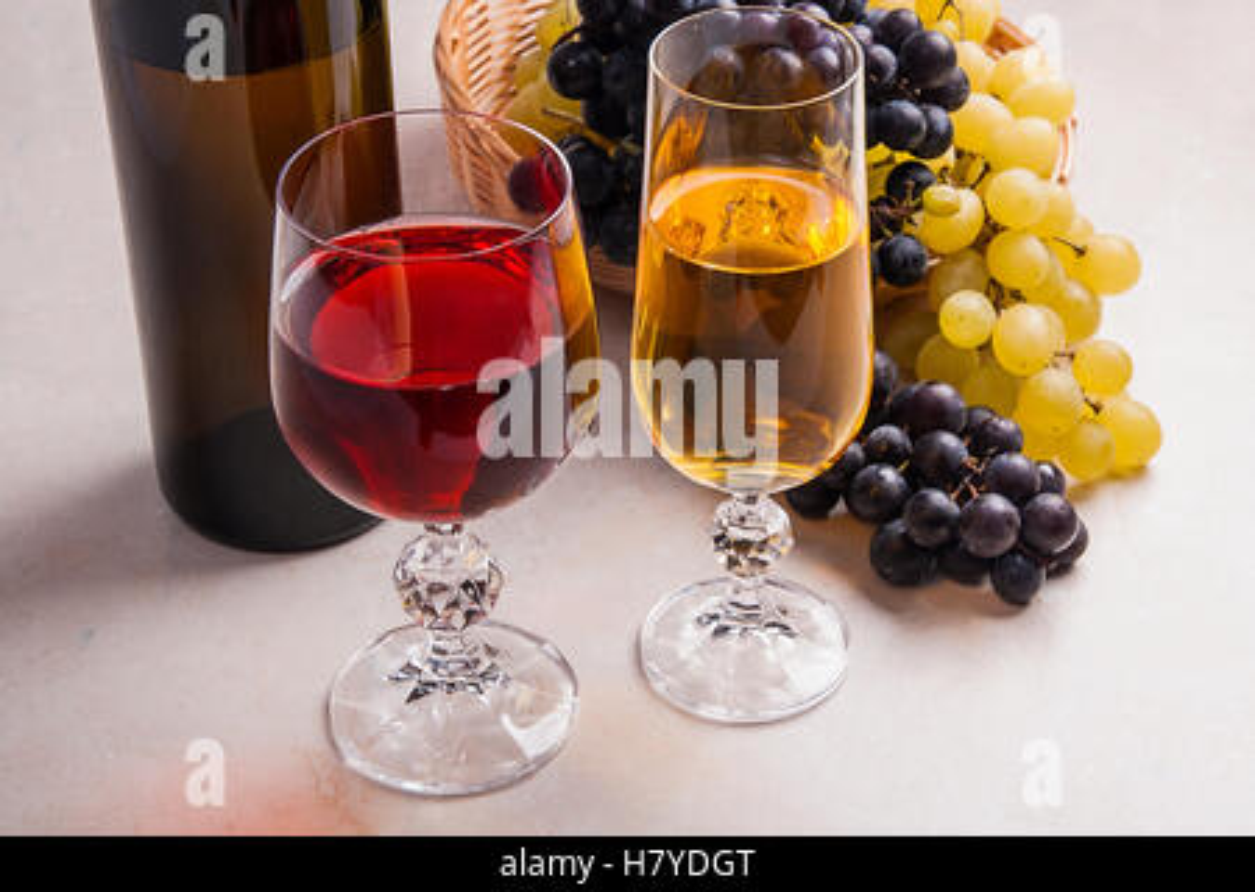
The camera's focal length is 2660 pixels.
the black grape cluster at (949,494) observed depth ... 76.3 cm.
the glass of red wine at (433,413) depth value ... 63.8 cm.
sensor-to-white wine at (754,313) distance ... 66.2 cm.
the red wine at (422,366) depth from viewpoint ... 64.4 cm.
